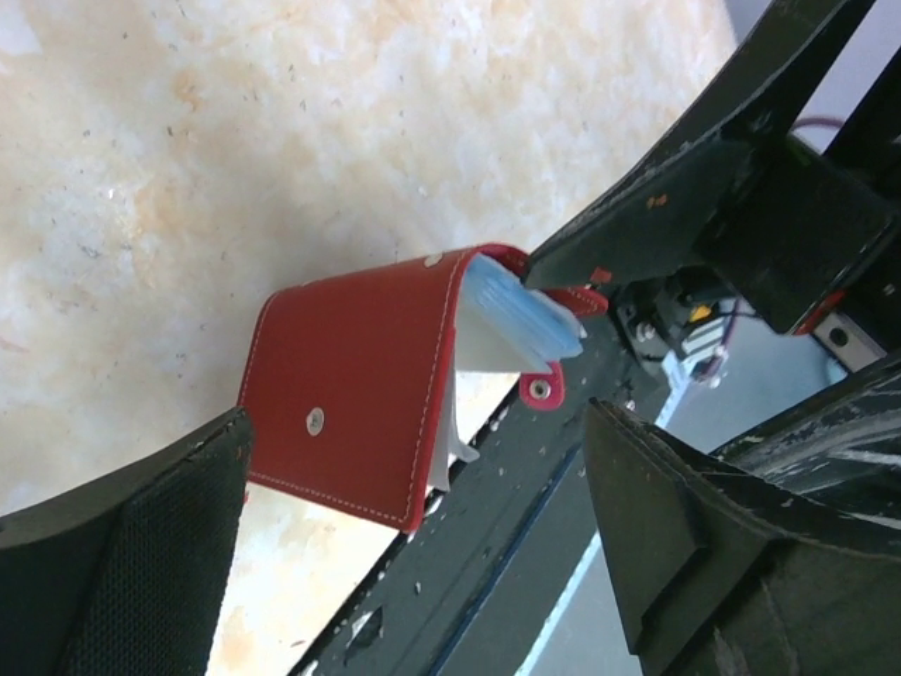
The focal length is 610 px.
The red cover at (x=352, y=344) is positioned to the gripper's left.
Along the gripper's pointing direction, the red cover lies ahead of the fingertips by 1.7 inches.
